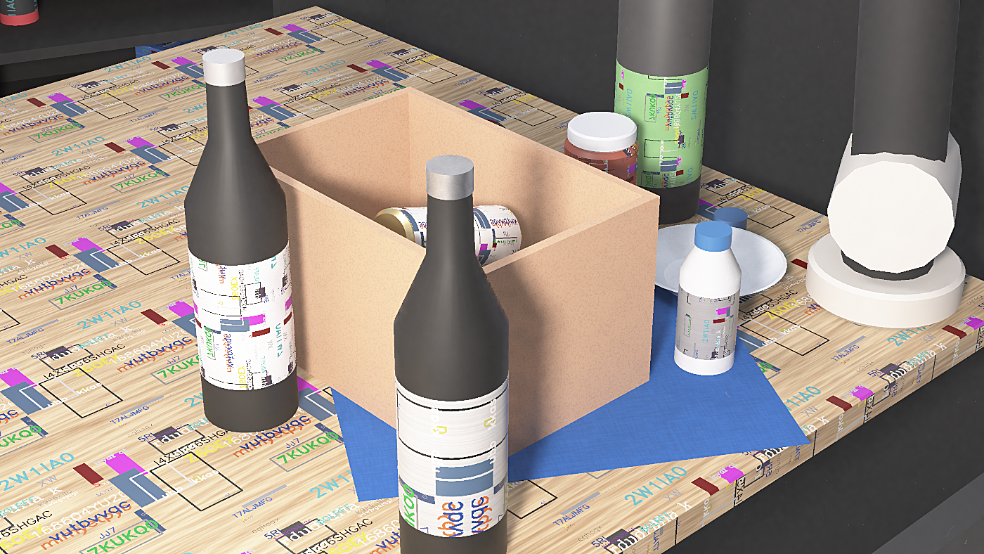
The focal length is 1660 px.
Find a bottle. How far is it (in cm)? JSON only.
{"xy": [240, 265], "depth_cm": 123.1}
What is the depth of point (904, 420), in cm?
181.6
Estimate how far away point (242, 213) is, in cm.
121.4
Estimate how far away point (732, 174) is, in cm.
188.4
